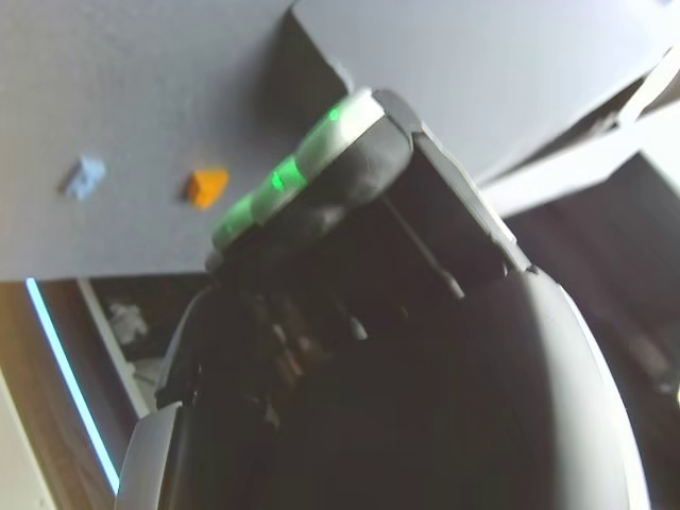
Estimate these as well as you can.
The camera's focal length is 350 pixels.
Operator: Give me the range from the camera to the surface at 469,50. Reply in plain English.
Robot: In camera coordinates, the surface at 469,50 has a depth of 18.3 centimeters.
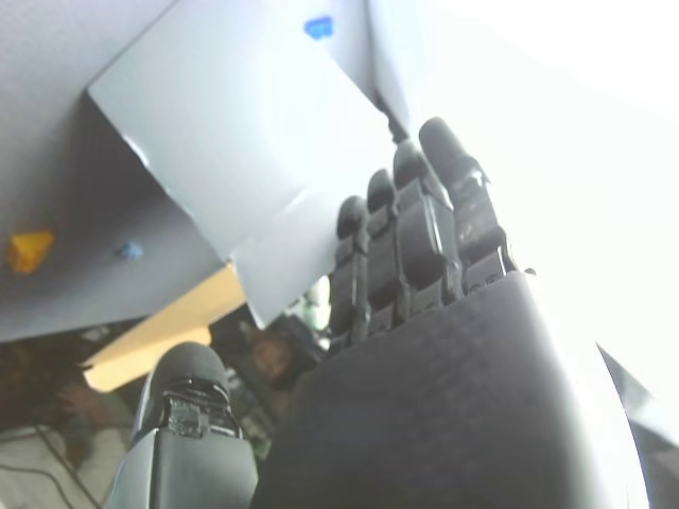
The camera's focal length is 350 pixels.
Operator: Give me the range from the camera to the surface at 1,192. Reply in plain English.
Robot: In camera coordinates, the surface at 1,192 has a depth of 26.3 centimeters.
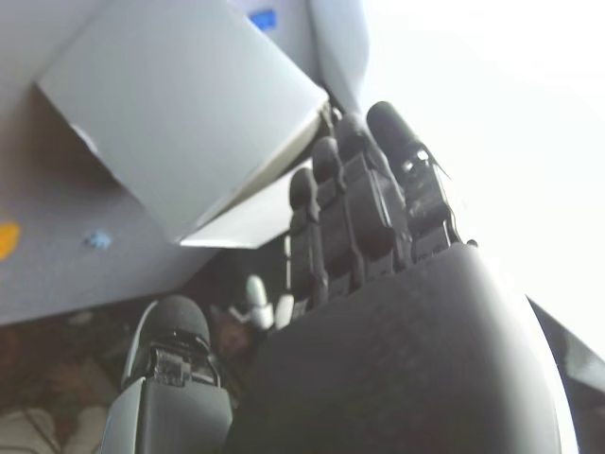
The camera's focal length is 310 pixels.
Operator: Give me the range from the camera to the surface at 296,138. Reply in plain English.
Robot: In camera coordinates, the surface at 296,138 has a depth of 20.6 centimeters.
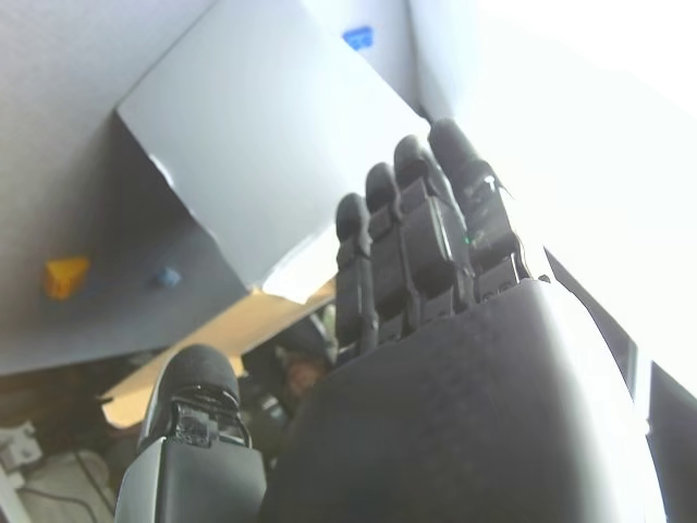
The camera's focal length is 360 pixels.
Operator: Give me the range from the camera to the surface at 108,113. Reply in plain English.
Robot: In camera coordinates, the surface at 108,113 has a depth of 24.3 centimeters.
